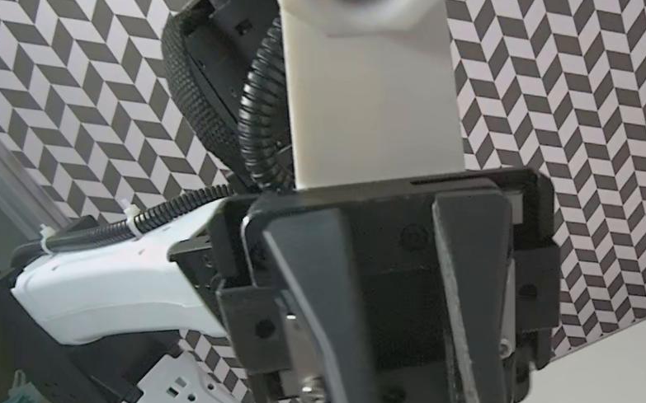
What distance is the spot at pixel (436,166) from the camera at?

The spot at pixel (436,166) sits about 16.6 centimetres away.

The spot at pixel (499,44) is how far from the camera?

Roughly 61.1 centimetres from the viewpoint.

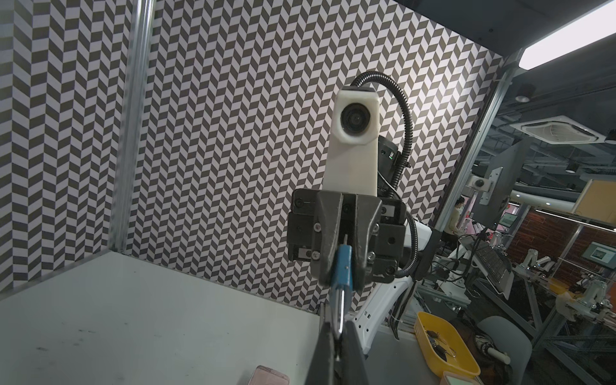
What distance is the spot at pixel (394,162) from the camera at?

The spot at pixel (394,162) sits about 25.4 centimetres away.

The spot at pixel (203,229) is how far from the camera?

Roughly 73.5 centimetres from the viewpoint.

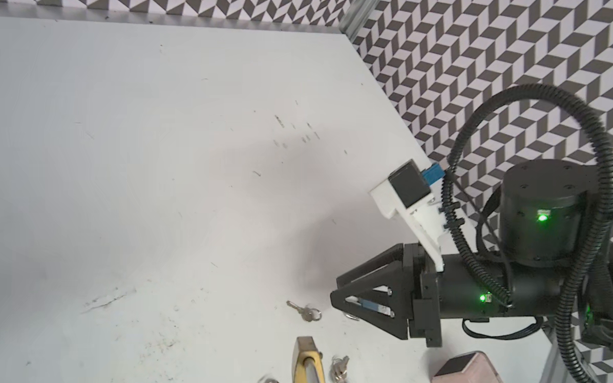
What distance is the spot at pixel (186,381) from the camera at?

The spot at pixel (186,381) sits about 26.9 centimetres away.

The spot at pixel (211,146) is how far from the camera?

Roughly 41.2 centimetres from the viewpoint.

